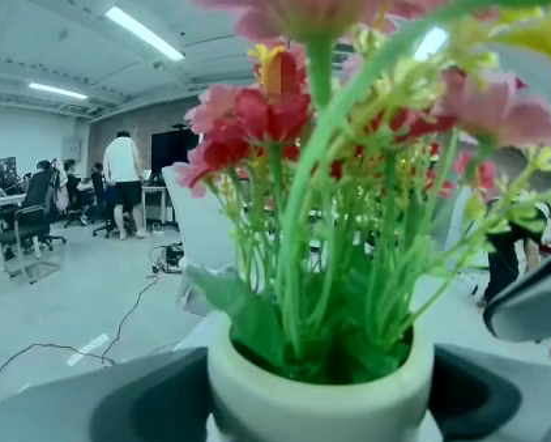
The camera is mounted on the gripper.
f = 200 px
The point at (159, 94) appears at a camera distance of 3.70 m.
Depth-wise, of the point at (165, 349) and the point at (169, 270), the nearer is the point at (165, 349).
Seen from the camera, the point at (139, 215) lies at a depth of 3.30 m.
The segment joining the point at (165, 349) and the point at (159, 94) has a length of 4.72 m.
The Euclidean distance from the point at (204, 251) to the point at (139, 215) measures 3.36 m.
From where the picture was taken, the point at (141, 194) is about 3.29 m away.
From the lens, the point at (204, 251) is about 0.73 m away.
